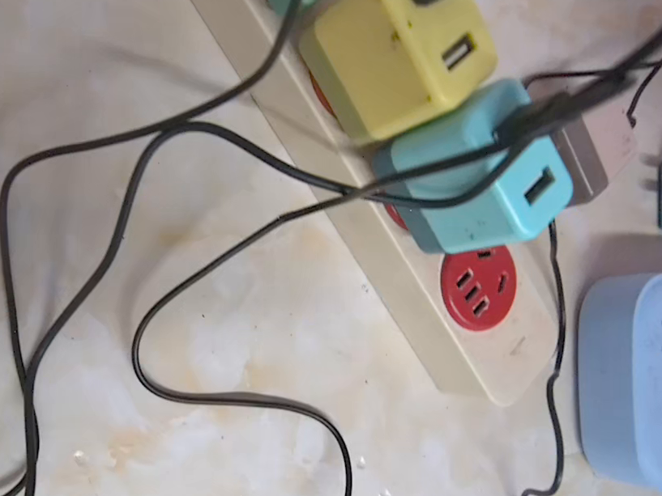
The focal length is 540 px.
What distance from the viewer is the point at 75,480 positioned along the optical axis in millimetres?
162

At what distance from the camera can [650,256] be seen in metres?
0.343

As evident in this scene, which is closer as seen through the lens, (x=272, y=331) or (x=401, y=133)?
(x=401, y=133)

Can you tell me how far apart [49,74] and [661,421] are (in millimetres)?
296

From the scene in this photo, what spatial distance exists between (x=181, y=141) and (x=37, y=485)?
123 millimetres

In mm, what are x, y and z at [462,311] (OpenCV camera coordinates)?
(48, 24, 223)

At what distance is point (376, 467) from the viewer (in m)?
0.230

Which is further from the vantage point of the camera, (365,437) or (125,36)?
(365,437)

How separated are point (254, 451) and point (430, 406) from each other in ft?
0.285

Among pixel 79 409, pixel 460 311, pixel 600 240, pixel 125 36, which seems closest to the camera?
pixel 79 409

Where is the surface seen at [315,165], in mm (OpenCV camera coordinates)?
(-8, -29, 215)

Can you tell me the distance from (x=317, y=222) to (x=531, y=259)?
117mm

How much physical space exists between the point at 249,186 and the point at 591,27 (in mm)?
220

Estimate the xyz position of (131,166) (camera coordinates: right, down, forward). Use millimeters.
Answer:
(-70, -27, 186)

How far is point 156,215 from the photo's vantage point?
7.43 inches

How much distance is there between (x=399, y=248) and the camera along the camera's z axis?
0.212 metres

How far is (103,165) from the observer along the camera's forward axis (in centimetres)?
18.0

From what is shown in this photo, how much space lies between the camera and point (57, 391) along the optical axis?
16.2 cm

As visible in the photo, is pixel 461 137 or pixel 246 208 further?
pixel 246 208

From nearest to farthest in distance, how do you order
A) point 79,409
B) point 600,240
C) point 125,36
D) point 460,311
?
point 79,409
point 125,36
point 460,311
point 600,240

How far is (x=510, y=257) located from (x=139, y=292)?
0.148 metres

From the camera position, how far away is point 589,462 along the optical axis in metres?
0.296

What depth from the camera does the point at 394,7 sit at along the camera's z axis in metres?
0.156
